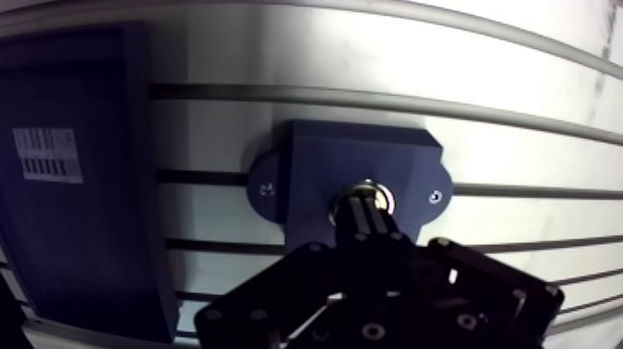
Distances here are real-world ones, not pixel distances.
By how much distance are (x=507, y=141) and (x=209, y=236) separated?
0.195 meters

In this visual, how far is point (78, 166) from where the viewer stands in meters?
0.182

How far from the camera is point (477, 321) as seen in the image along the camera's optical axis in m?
0.079

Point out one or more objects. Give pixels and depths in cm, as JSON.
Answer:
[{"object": "bearing", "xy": [382, 194], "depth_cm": 17.5}]

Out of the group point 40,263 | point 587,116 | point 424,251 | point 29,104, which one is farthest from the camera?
point 40,263

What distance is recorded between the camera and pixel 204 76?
6.62 inches

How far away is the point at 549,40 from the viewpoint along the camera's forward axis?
16.4 cm

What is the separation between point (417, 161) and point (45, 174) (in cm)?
21.8

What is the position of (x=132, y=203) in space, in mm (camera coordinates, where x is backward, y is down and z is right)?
(-196, 15, -99)

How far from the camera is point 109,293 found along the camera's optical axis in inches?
9.14

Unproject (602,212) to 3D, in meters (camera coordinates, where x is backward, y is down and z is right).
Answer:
(-0.226, 0.030, 0.266)

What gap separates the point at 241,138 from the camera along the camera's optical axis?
186mm

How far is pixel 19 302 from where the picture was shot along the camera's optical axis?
0.837ft

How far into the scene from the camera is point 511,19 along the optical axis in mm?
155

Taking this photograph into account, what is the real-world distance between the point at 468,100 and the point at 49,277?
31.8cm

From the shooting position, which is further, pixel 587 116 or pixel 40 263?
pixel 40 263

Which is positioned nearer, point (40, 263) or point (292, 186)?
point (292, 186)

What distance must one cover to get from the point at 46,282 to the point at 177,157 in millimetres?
166
